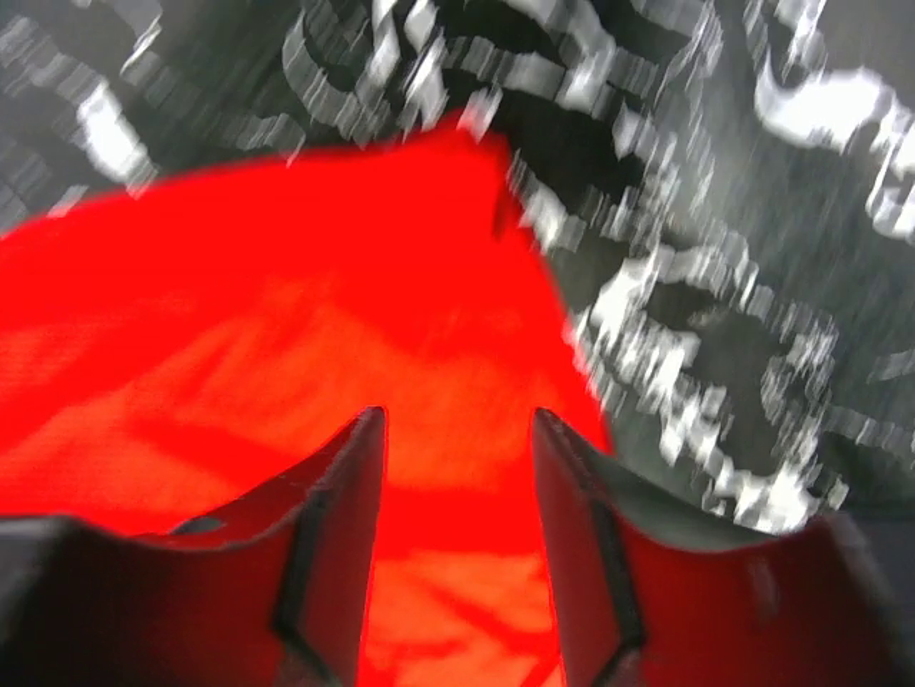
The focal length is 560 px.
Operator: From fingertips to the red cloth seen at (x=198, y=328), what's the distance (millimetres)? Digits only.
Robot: 148
